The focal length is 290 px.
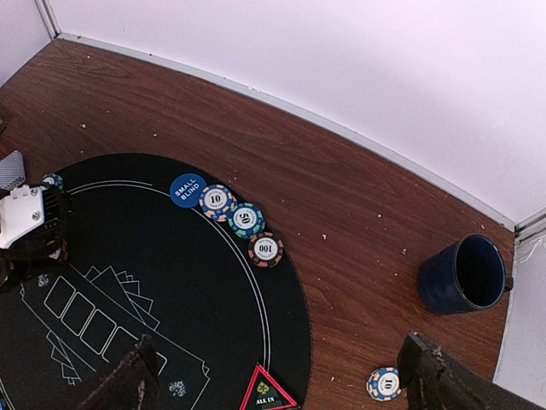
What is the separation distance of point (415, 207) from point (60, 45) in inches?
32.30

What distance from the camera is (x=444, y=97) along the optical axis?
0.32m

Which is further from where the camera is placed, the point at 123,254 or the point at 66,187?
the point at 66,187

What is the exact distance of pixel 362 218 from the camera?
0.37 meters

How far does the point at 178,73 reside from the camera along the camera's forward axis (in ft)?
1.50

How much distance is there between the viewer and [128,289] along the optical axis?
0.968ft

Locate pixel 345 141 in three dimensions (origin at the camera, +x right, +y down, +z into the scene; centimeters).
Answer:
(10.3, -9.3, 42.6)

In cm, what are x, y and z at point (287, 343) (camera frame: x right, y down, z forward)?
(1.1, 15.4, 29.1)

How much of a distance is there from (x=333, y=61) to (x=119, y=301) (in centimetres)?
40.9

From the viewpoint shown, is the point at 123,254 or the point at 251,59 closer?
the point at 123,254

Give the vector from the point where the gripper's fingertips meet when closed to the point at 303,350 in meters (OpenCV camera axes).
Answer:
(0.027, 0.108, 0.197)

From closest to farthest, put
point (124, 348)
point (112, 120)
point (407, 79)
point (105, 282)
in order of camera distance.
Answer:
1. point (124, 348)
2. point (105, 282)
3. point (407, 79)
4. point (112, 120)

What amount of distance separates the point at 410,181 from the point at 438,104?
12.5cm

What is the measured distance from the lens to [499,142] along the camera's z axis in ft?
1.06

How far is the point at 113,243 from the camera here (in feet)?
1.04

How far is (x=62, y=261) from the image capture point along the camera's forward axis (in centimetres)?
29.0

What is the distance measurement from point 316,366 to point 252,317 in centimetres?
9.1

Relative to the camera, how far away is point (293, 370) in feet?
0.92

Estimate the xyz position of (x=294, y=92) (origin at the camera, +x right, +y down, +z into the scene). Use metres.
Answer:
(0.028, -0.175, 0.439)

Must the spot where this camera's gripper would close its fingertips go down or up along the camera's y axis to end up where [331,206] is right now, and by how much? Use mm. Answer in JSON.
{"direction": "up", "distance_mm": 50}

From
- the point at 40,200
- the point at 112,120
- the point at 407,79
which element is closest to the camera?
the point at 40,200

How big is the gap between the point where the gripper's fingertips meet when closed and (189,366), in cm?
23.4

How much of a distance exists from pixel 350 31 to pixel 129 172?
34.5cm

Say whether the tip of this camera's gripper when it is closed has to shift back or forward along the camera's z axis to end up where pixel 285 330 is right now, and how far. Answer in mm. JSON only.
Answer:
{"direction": "forward", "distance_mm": 206}

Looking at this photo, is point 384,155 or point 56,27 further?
point 56,27

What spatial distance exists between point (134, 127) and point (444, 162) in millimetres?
488

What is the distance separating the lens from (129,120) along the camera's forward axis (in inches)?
15.86
